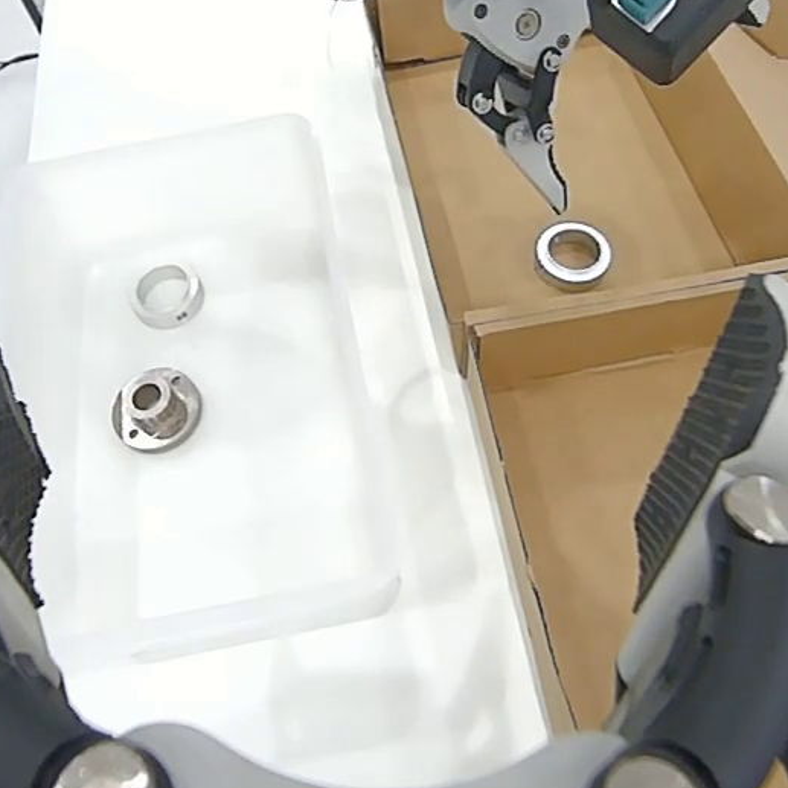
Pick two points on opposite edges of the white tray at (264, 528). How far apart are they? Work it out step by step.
Physical size ≈ 30.7 cm
Edge pixels: (150, 142), (234, 643)
Size in pixels = √((234 - 150)² + (643 - 142)²) = 508 px
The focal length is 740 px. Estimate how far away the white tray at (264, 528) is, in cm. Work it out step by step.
Depth = focal length · physical size / size in pixels = 740 · 30.7 / 508 = 44.7 cm
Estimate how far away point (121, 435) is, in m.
0.459
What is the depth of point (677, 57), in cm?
21.4
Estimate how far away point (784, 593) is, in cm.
6.9
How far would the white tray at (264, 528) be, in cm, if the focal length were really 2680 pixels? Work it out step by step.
Depth = focal length · physical size / size in pixels = 2680 · 30.7 / 508 = 162.0 cm
